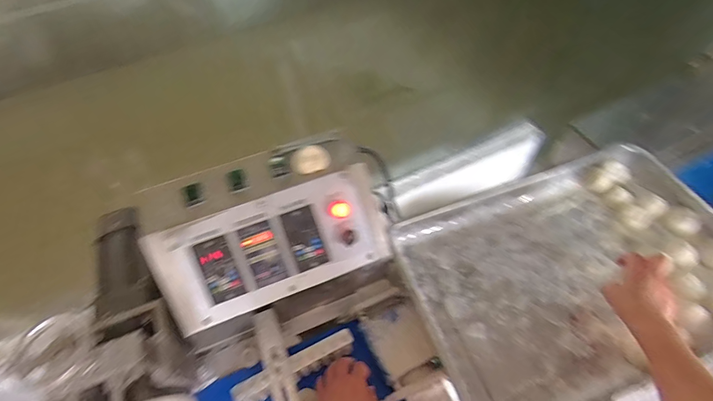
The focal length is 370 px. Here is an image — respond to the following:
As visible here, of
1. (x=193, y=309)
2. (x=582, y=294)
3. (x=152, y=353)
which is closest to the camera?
(x=152, y=353)

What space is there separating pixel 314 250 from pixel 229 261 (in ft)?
0.428

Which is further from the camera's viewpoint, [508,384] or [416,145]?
[416,145]

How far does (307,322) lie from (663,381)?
0.518 metres

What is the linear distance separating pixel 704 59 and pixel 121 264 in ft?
6.249

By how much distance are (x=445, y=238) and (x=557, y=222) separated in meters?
0.224

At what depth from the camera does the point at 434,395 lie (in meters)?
0.606

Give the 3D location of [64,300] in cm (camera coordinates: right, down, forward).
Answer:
(-145.3, 49.6, 185.3)

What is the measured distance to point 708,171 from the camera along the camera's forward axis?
84.4 centimetres

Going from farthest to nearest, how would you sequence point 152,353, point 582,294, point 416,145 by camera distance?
point 416,145, point 582,294, point 152,353

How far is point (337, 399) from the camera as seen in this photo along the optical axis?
509 mm

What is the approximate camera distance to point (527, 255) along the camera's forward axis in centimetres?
68.8

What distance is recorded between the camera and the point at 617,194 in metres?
0.712

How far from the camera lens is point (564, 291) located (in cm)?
64.8

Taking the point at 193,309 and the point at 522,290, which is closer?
the point at 193,309

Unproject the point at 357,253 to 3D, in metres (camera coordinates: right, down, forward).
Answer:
(0.002, 0.089, 0.631)

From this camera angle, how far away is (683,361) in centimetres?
44.2

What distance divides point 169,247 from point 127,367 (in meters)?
0.165

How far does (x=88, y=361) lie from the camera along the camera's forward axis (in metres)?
0.460

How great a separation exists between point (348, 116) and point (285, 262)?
1015 mm

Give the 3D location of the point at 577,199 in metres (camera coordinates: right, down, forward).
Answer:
(0.442, -0.002, 0.743)

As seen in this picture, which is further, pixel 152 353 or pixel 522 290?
pixel 522 290

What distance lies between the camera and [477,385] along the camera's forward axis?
57.1 centimetres
